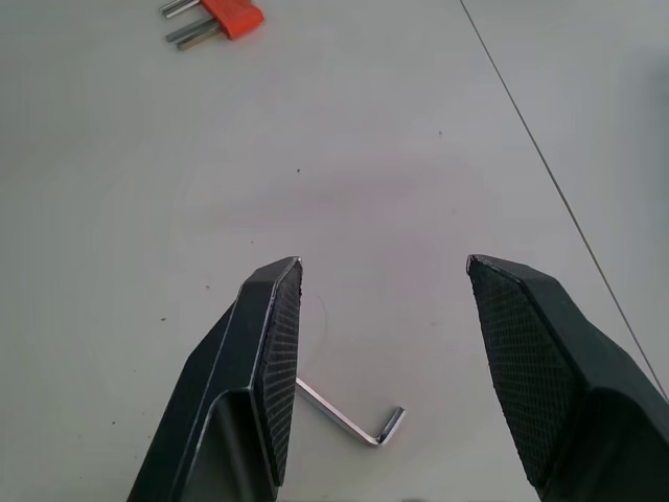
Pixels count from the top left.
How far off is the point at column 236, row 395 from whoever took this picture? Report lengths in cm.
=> About 5.9 cm
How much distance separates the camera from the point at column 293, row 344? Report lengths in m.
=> About 0.085 m
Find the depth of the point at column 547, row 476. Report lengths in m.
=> About 0.066 m
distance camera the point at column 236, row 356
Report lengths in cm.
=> About 6.4 cm
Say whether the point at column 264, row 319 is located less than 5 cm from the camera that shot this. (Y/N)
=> N
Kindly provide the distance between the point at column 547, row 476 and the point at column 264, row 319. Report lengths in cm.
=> About 5.3 cm
